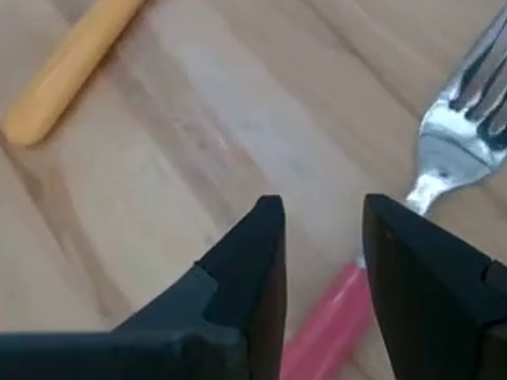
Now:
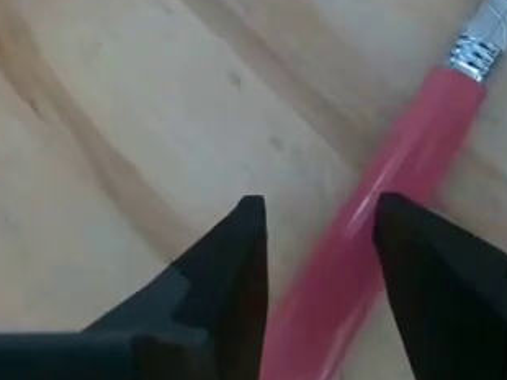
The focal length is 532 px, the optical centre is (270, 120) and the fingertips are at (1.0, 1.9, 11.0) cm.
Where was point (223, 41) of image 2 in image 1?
[203, 207]
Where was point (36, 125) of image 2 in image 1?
[58, 257]
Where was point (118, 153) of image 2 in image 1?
[113, 283]
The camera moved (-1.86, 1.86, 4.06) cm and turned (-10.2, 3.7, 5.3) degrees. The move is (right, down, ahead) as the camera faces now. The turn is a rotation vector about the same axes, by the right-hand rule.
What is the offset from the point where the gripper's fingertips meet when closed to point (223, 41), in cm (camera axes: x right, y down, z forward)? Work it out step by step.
Same point in image 1: (203, 207)
Lens distortion: small
Without the rotation = (203, 207) rotated by (10.2, -3.7, -5.3) degrees = (173, 119)
Parallax in y = 119 - 41 = 78 px
Pixels from centre = 119 - 120 = -1 px
Depth = (focal length * move down - pixels from centre * move ahead) / parallax = (532 * 1.86 - (-1) * 4.06) / 78 = (989.52 - (-4.06)) / 78 = 993.58 / 78 = 12.7 cm
Right of the camera = (x - centre x) * depth / focal length = (223 - 270) * 12.7 / 532 = -1.1 cm
Down from the camera = (y - centre y) * depth / focal length = (41 - 120) * 12.7 / 532 = -1.9 cm
Offset = (right, down, depth) - fingertips = (-1.1, -1.9, 12.7) - (1.0, 1.9, 11.0) = (-2.1, -3.8, 1.7) cm
If I closed now, would that point be between the fingertips? no
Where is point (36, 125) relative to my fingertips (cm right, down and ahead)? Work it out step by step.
Same point in image 1: (58, 257)
Lens distortion: small
Without the rotation = (58, 257) rotated by (10.2, -3.7, -5.3) degrees = (34, 182)
Parallax in y = 182 - 125 = 57 px
Pixels from centre = 182 - 120 = 62 px
Depth = (focal length * move down - pixels from centre * move ahead) / parallax = (532 * 1.86 - 62 * 4.06) / 57 = (989.52 - 251.72) / 57 = 737.8 / 57 = 12.9 cm
Right of the camera = (x - centre x) * depth / focal length = (36 - 270) * 12.9 / 532 = -5.7 cm
Down from the camera = (y - centre y) * depth / focal length = (125 - 120) * 12.9 / 532 = 0.1 cm
Offset = (right, down, depth) - fingertips = (-5.7, 0.1, 12.9) - (1.0, 1.9, 11.0) = (-6.7, -1.8, 1.9) cm
If I closed now, would that point be between the fingertips? no
